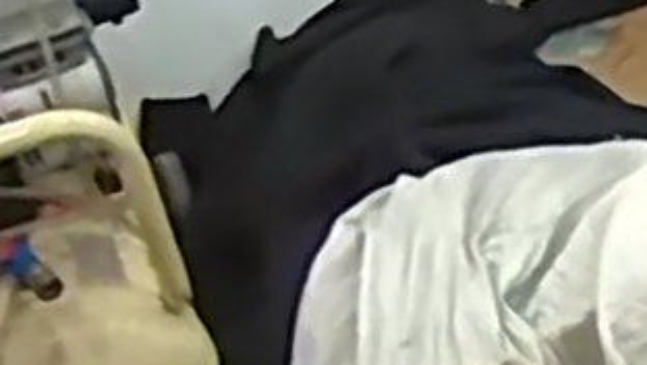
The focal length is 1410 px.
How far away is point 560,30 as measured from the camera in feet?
6.823

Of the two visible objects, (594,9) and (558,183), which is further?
(594,9)

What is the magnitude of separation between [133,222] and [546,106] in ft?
1.763

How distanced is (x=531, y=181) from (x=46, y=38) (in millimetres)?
644

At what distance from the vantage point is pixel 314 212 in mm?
1517

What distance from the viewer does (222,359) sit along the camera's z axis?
1334 millimetres

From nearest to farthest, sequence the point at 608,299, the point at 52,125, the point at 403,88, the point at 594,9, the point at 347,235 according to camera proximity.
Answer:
the point at 608,299 < the point at 347,235 < the point at 52,125 < the point at 403,88 < the point at 594,9

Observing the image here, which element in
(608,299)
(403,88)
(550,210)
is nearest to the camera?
(608,299)

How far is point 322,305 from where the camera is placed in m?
0.878

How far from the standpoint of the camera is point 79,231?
1333 millimetres

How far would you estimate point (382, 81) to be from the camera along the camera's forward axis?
5.841 feet

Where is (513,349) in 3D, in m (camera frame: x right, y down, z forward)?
(0.087, 0.076, 0.639)

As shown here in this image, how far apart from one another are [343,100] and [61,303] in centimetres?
59.4

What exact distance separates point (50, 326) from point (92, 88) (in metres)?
0.230

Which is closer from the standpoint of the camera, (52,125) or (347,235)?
(347,235)

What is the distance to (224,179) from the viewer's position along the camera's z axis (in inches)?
64.45

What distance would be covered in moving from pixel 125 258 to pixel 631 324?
2.516 ft

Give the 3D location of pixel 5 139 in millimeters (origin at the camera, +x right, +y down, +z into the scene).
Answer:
(-252, -33, 1136)

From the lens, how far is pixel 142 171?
122.3 centimetres

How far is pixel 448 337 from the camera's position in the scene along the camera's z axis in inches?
25.34

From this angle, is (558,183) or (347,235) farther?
(347,235)

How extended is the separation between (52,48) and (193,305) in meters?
0.271

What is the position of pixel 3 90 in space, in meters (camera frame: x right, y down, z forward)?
(-0.295, -0.085, 1.325)
